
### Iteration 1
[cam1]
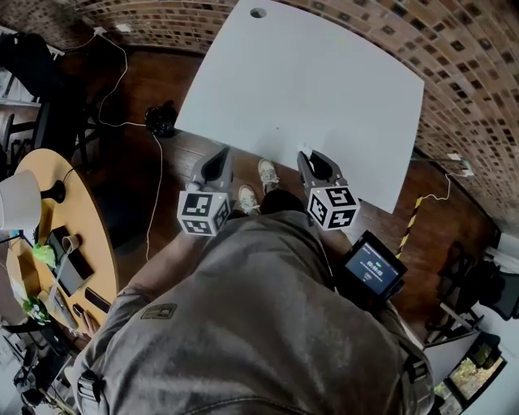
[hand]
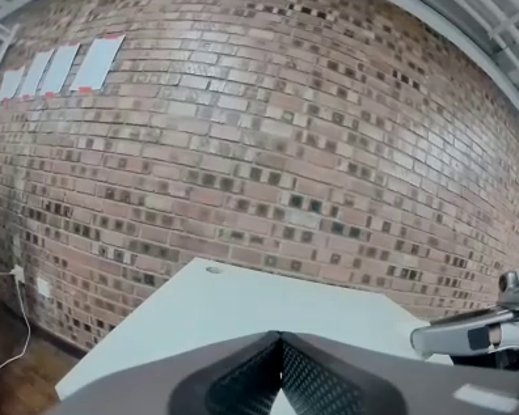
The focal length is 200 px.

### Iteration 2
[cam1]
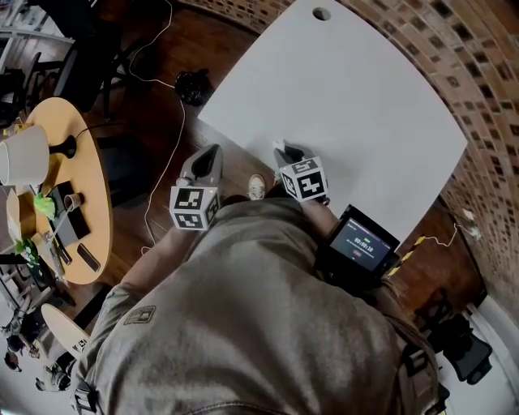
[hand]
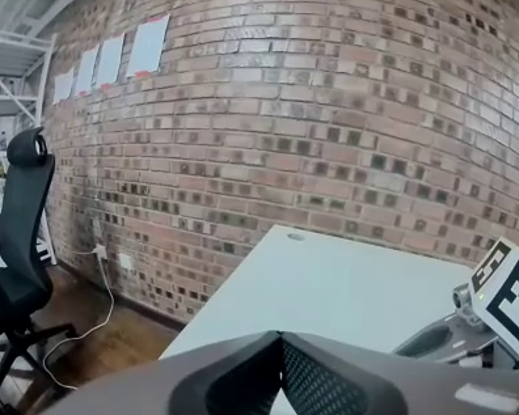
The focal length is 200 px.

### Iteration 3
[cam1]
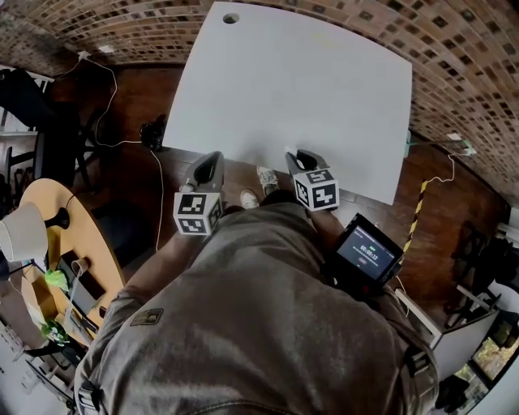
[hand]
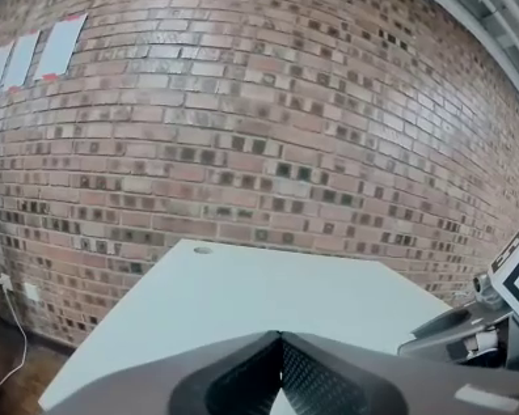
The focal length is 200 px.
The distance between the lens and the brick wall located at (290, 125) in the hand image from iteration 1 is 73 cm.
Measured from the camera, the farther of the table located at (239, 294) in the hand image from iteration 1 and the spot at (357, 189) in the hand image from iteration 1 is the spot at (357, 189) in the hand image from iteration 1.
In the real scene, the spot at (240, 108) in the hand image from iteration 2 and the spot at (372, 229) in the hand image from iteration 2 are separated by 66 cm, point to point.
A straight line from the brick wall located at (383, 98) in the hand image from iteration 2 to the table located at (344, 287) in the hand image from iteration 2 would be 62 cm long.
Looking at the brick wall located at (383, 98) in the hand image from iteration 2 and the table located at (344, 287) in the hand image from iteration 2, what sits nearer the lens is the table.
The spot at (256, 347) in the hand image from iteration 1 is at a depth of 8 cm.
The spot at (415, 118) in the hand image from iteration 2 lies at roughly 54 cm from the camera.
